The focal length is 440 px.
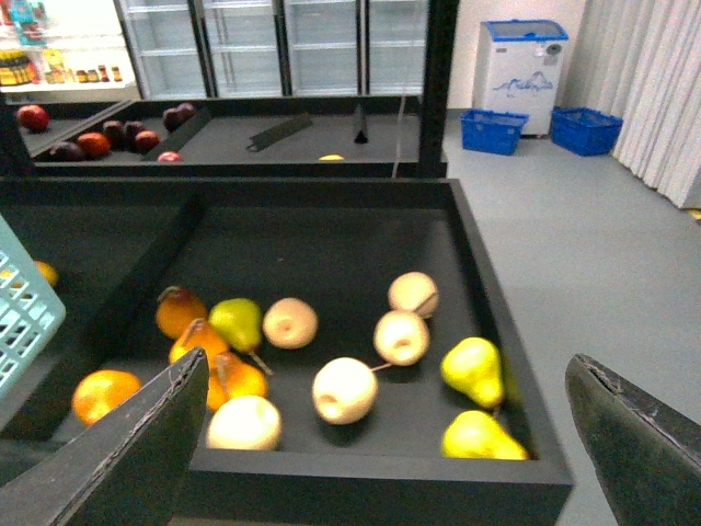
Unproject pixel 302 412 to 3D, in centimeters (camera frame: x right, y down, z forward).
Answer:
(-6.2, 18.5, 55.7)

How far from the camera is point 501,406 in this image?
1.771 ft

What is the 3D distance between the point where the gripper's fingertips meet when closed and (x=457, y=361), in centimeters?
49.1

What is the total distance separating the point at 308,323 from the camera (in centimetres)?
64.6

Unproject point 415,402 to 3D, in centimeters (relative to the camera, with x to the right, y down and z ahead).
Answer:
(8.4, 17.6, 56.9)

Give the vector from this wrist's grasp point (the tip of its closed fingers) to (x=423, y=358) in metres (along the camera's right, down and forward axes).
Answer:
(0.097, 0.110, 0.534)

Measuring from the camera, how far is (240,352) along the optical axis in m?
0.635

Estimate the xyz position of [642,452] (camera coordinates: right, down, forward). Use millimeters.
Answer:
(52, 33, 77)

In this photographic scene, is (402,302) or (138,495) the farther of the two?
(402,302)

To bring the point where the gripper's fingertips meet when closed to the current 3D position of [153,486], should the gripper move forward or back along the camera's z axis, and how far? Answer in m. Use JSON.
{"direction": "back", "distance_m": 0.023}

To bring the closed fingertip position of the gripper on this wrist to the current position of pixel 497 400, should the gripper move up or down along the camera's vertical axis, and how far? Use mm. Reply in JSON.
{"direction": "down", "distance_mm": 140}

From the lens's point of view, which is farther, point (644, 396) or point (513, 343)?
point (513, 343)

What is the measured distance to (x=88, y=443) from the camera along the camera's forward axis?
0.069 meters

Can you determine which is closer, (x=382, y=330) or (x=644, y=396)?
(x=644, y=396)

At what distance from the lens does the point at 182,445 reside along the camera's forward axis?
8.7 cm

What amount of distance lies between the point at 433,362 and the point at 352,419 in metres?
0.164

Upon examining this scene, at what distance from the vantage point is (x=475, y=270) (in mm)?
723

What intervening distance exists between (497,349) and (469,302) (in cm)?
16.6

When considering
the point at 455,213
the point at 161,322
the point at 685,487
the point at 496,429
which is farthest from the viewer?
the point at 455,213

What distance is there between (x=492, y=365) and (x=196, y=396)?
51.4 cm

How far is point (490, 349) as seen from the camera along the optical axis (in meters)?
0.565

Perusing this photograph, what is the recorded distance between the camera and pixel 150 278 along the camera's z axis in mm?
793

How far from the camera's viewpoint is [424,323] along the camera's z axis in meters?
0.638

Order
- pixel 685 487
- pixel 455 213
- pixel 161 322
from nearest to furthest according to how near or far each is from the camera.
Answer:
pixel 685 487, pixel 161 322, pixel 455 213

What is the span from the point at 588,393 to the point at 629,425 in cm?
1.2

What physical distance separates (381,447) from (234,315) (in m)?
0.281

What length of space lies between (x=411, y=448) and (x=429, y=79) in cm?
72.3
